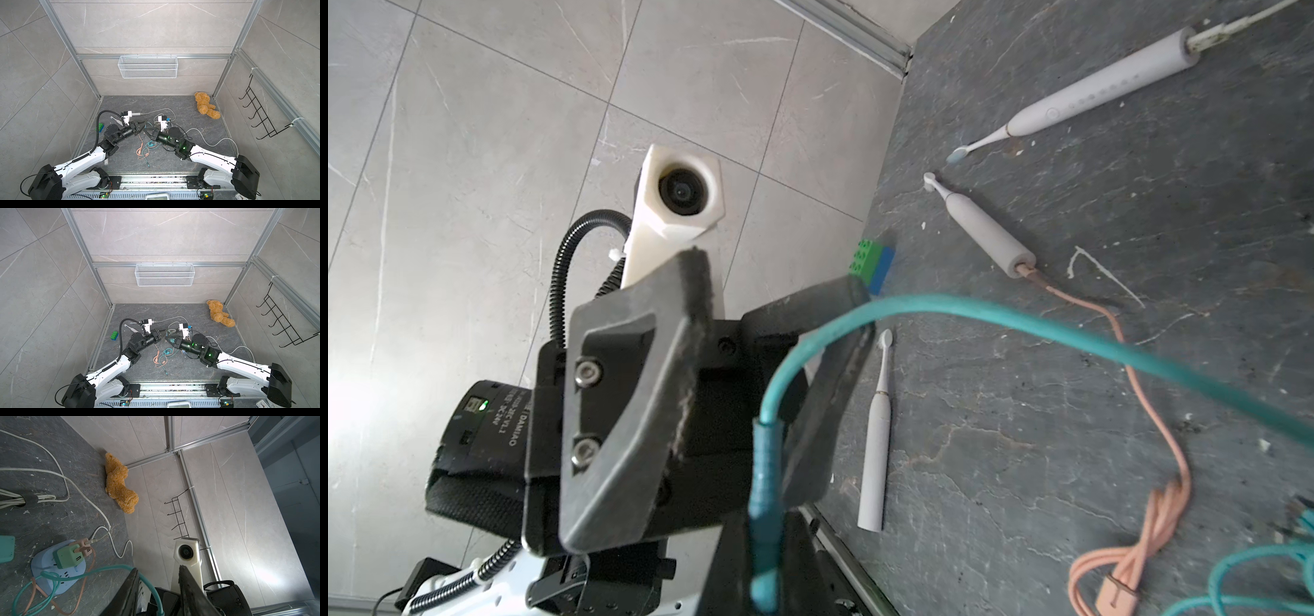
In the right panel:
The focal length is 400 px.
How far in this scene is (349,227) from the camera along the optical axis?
0.436 m

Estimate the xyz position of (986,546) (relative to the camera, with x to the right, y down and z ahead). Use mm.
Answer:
(126, 174, 337)

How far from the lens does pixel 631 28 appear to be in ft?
1.840

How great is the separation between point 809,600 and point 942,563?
13.94 inches

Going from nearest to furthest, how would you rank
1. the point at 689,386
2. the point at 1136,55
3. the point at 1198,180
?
1. the point at 689,386
2. the point at 1198,180
3. the point at 1136,55

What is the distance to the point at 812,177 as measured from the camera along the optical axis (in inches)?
27.46

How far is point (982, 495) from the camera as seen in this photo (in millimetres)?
353

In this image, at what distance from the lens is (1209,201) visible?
0.281 meters

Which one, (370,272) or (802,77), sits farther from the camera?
(802,77)

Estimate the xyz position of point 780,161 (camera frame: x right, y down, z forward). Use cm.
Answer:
(-7.5, -23.3, 67.1)

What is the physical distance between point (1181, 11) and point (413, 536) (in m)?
0.982

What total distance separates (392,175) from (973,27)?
2.583 feet

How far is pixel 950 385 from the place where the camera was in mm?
413

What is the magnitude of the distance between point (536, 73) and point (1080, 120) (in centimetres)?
65.8

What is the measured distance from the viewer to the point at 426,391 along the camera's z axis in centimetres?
48.4

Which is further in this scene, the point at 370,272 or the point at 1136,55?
the point at 370,272

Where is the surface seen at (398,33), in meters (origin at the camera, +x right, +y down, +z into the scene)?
(-0.549, -0.334, 0.444)

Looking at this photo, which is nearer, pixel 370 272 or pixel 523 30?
pixel 370 272

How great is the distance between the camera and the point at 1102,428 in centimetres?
29.4

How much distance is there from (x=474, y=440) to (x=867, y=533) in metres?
0.396

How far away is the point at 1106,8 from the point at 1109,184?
0.553 ft

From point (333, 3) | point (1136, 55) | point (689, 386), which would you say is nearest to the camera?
point (689, 386)

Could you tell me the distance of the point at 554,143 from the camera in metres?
0.528
